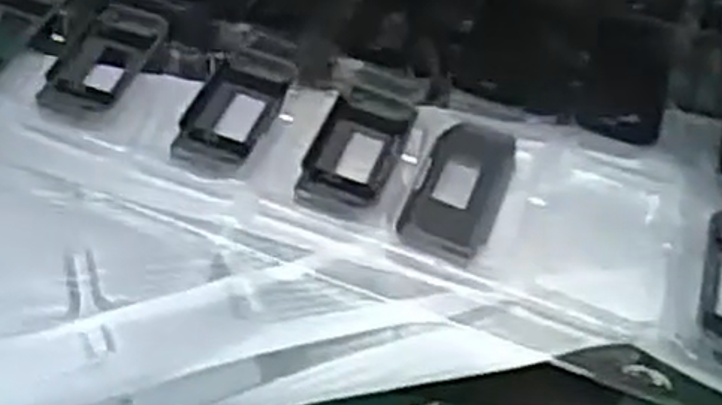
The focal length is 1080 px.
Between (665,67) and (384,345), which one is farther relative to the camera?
(665,67)

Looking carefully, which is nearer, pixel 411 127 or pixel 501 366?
pixel 501 366

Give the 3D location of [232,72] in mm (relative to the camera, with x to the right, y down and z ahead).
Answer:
(-61, -61, 504)

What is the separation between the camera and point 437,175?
0.478 meters

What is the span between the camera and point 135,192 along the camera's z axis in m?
0.457

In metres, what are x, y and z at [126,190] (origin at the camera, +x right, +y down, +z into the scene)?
(-0.100, -0.005, 0.457)

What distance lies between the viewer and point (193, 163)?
465mm

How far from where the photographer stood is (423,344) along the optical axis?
17.27 inches

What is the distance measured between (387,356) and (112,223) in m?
0.126

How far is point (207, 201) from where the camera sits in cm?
45.6

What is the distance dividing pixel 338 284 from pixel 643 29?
21.8 centimetres

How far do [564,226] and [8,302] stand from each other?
23.6 cm

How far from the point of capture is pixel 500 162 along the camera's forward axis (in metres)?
0.489

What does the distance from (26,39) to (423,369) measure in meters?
0.239

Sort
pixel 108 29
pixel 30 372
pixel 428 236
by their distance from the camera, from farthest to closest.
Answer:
pixel 108 29, pixel 428 236, pixel 30 372

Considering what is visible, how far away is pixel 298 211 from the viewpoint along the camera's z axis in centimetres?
45.8

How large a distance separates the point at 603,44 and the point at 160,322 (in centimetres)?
26.4

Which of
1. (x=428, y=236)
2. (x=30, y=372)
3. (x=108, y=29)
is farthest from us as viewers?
(x=108, y=29)

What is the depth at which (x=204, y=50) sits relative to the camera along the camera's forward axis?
509 millimetres

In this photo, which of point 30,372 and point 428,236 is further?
point 428,236

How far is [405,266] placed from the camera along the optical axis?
17.72 inches

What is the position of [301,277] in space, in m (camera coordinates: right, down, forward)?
(-0.025, 0.030, 0.447)

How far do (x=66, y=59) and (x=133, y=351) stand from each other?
0.521 feet
